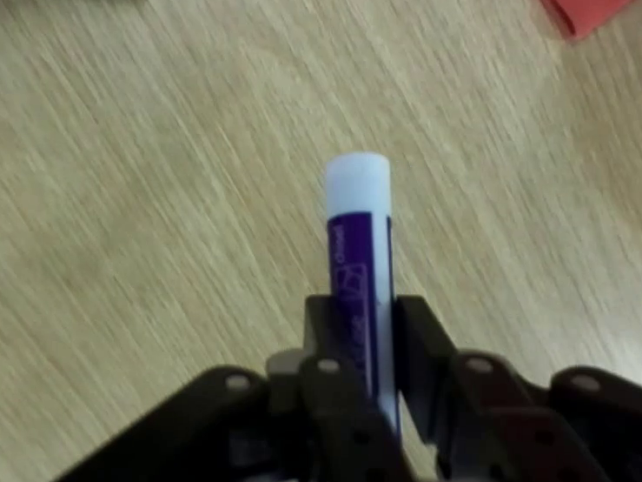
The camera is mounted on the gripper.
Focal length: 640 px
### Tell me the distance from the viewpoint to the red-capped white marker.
can't see any red-capped white marker

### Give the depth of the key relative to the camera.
no key in this image

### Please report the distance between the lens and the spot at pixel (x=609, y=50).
9.4 inches

